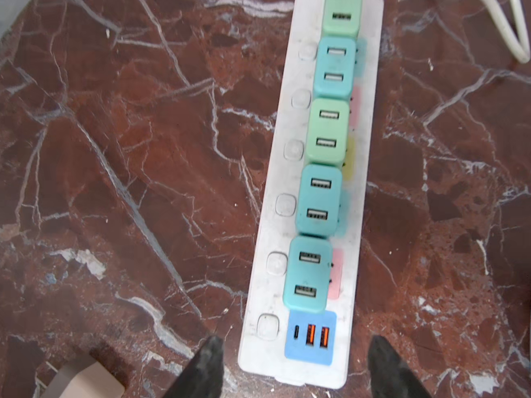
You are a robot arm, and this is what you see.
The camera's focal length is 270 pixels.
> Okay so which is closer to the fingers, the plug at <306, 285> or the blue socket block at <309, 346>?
plug
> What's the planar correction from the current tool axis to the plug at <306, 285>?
right 10 mm, then down 30 mm
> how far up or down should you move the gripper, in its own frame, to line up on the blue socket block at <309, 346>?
down 93 mm
